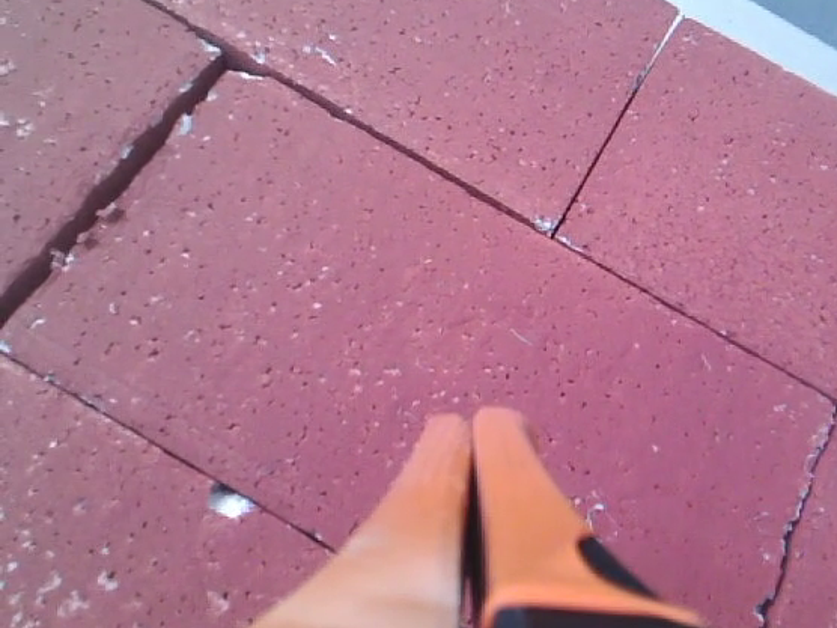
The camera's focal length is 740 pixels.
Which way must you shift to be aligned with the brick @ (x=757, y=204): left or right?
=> It's right for the brick @ (x=757, y=204).
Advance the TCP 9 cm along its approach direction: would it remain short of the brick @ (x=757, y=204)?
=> yes
